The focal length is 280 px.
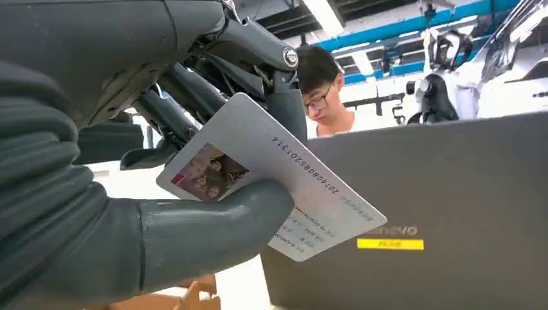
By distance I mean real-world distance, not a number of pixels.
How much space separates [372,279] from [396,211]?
0.099 m

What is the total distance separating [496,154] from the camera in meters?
0.284

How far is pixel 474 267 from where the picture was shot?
0.308 meters

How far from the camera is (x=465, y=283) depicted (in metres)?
0.315

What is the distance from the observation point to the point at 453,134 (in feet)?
0.975

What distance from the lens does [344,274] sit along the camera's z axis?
37.0 cm

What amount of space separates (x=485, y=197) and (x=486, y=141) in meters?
0.060

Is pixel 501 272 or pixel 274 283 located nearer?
pixel 501 272

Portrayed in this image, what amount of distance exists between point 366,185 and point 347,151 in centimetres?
4.6

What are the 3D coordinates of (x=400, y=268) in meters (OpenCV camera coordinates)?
(0.147, 0.134, 0.340)

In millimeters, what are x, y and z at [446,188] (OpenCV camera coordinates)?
(183, 31, 306)

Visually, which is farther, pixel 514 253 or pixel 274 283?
pixel 274 283

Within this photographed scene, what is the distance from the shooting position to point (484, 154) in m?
0.288

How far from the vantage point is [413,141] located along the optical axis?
1.026 feet

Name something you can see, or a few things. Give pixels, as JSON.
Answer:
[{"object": "card", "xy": [271, 174]}]

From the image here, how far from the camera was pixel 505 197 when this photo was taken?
11.25 inches

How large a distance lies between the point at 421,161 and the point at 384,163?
1.54 inches
